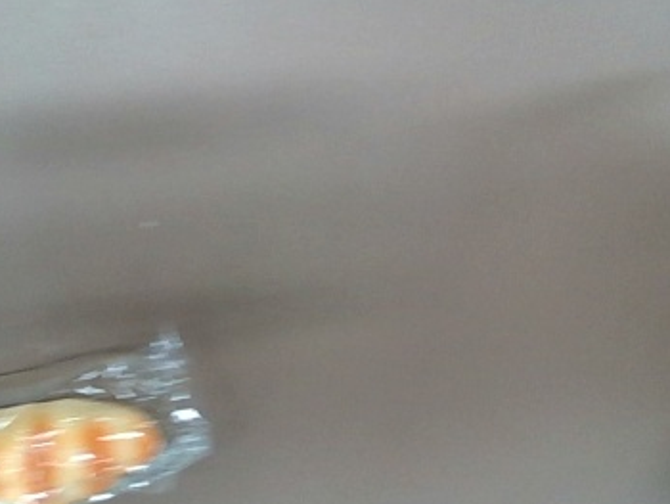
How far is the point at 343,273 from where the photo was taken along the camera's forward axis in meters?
0.451

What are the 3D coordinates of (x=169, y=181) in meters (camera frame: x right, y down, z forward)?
(-0.092, -0.039, 0.405)

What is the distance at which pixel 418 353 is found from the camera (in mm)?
483

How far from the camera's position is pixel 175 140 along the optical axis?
1.313 feet

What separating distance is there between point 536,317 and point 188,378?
0.764 ft

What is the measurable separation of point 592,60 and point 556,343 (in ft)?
0.610

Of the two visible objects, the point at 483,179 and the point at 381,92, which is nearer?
the point at 381,92

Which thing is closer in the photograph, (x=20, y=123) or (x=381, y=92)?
(x=20, y=123)

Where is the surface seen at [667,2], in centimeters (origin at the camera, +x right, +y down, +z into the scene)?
(20.0, -15.1, 46.5)

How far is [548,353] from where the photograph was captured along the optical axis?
0.515 meters

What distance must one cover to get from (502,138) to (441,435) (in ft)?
0.659

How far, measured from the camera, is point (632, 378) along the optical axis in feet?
1.782

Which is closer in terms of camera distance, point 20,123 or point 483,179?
point 20,123

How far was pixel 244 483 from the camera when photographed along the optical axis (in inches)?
18.42

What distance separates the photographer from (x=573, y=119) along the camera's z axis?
0.469 meters

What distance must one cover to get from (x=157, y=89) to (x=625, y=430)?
0.410 meters

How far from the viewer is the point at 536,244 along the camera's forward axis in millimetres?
487
